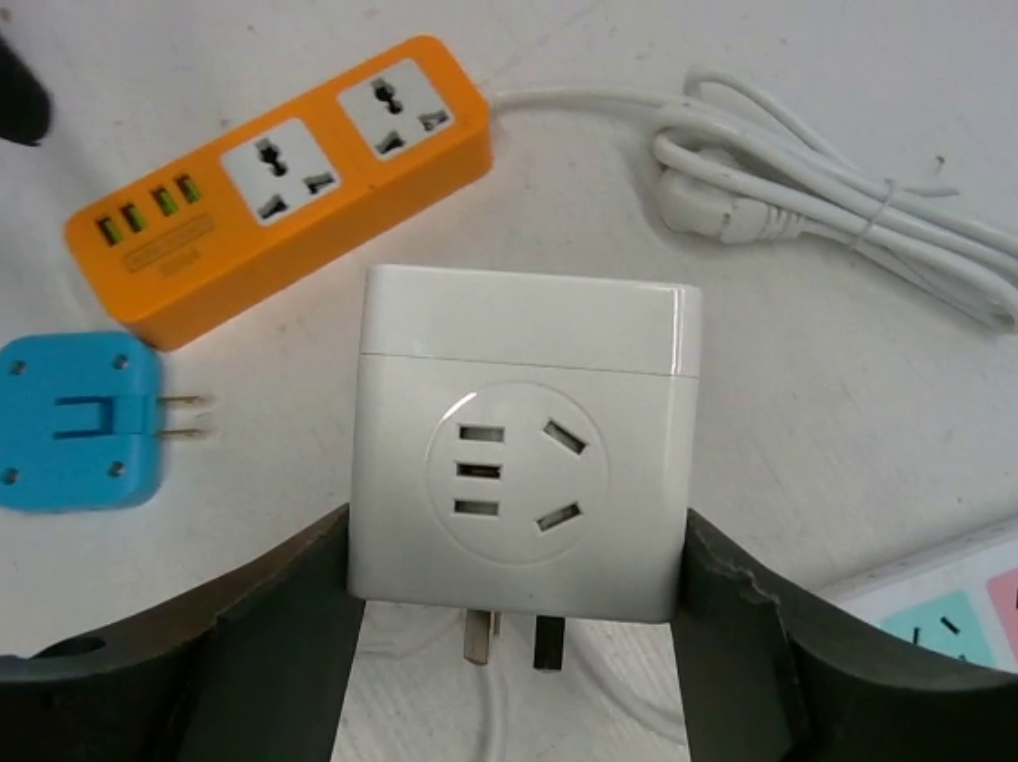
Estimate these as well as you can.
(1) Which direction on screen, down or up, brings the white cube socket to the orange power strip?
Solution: up
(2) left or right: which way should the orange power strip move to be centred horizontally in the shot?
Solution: right
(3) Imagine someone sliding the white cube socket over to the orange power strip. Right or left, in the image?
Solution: left
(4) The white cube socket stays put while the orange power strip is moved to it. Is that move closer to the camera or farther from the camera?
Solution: closer
